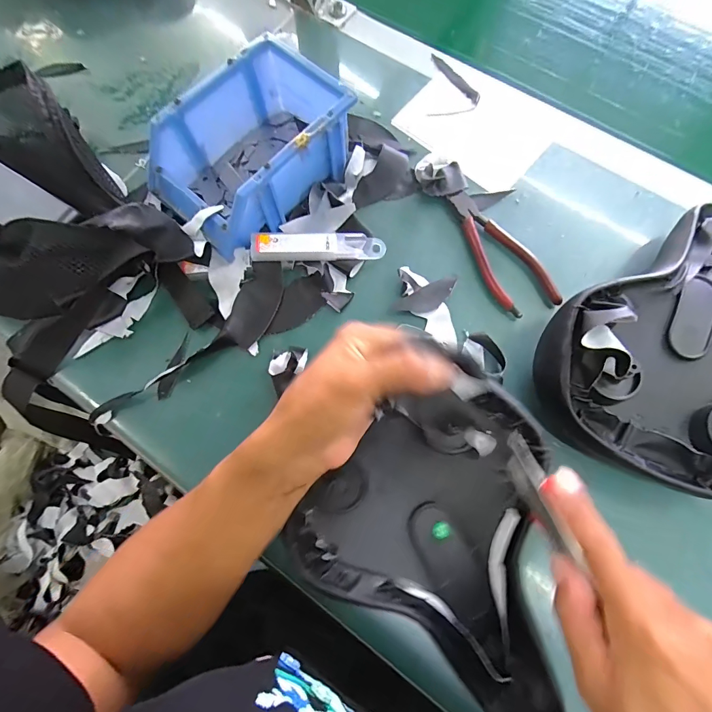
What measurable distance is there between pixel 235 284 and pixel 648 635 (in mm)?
358

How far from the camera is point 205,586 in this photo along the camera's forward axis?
0.240m

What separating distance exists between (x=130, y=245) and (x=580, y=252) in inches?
16.51

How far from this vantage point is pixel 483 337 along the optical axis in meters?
0.334

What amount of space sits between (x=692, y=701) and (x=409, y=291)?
29.4cm

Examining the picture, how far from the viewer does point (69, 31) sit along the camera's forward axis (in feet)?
1.622

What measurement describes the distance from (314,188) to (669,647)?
1.336ft

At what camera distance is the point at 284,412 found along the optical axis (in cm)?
21.0

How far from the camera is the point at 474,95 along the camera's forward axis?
422 millimetres

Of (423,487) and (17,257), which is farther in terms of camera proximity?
(17,257)

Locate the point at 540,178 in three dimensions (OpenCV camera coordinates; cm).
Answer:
(19.3, -18.6, 39.4)

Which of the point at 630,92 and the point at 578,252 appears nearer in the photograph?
the point at 578,252

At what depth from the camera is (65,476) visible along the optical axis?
690 mm

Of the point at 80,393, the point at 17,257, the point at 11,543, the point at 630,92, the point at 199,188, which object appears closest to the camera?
the point at 17,257

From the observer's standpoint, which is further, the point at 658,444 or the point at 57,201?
the point at 57,201

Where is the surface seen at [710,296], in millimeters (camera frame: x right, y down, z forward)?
(286, -48, 304)

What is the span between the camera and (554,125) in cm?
41.0

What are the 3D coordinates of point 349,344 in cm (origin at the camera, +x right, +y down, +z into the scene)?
(-0.4, -0.7, 21.8)

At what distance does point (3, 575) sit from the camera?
2.180 feet

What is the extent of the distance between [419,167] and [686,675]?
40.2 cm

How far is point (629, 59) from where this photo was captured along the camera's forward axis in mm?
447

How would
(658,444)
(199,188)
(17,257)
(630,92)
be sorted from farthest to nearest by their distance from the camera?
(630,92)
(199,188)
(17,257)
(658,444)
